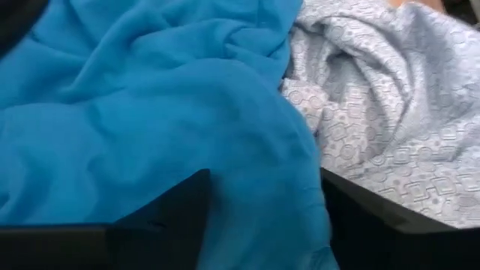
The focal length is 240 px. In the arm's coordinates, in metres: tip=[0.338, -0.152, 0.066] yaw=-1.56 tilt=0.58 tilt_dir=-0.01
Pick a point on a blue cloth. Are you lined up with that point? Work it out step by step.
Blue cloth: pixel (142, 101)
Spot straight below the gripper: (264, 179)
Offset right in the picture ~ -0.057 m
Offset up in the picture ~ 0.036 m
Picture right, in the arm's axes = (cos(yaw), sin(yaw)) = (cos(-1.56), sin(-1.56)) = (0.011, -1.000)
Picture up, in the arm's axes = (-sin(yaw), cos(yaw)) = (1.000, 0.011)
Move = offset right * picture right + offset up * picture up = -0.057 * (0.011, -1.000) + 0.036 * (1.000, 0.011) = (0.035, 0.057) m
Target = tip + move = (0.338, -0.152) + (0.035, 0.057) = (0.373, -0.095) m
Distance to move = sqrt(0.035**2 + 0.057**2) = 0.067 m
Lined up (within 0.02 m)? 0.067 >= 0.02, so no
